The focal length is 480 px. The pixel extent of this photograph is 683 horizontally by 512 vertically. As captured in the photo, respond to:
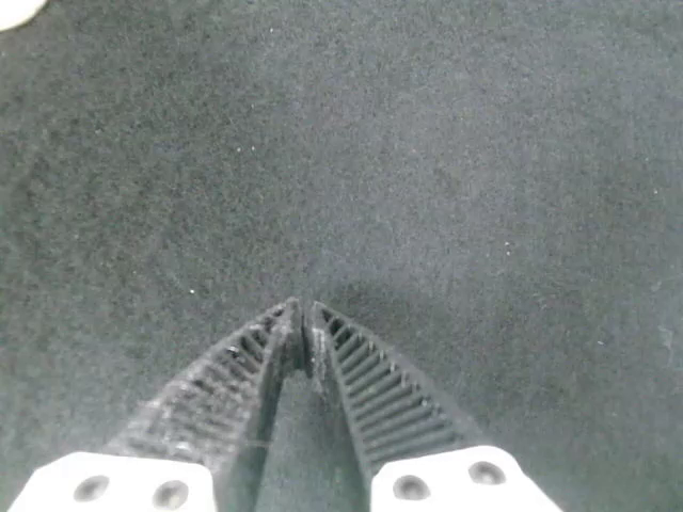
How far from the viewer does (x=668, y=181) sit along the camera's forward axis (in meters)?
0.156

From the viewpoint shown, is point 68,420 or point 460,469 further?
point 68,420

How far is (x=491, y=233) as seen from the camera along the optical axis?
0.146 m

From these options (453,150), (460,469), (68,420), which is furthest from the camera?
(453,150)

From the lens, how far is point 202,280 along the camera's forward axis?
5.30 inches

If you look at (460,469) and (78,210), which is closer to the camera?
(460,469)

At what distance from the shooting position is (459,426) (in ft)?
0.275

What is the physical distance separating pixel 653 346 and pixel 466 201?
0.071m

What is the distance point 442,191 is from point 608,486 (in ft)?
0.317

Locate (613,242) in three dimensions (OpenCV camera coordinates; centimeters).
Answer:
(8.6, -0.2, 15.0)

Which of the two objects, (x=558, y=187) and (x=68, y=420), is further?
(x=558, y=187)

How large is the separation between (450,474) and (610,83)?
5.62 inches

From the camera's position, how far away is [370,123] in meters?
0.148

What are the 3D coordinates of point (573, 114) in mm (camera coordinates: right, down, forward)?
(76, -43, 156)

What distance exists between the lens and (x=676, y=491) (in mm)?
139

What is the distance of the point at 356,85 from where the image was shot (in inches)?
5.87

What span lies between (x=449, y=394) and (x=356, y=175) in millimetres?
68

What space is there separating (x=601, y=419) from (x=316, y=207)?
10.3 cm

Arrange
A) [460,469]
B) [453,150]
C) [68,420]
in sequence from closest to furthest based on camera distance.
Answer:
[460,469], [68,420], [453,150]

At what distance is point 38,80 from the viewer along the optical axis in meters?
0.137

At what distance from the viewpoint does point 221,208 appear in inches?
5.45

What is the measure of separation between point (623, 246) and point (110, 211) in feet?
0.500

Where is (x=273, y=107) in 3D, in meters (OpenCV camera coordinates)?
(-0.018, -0.042, 0.145)
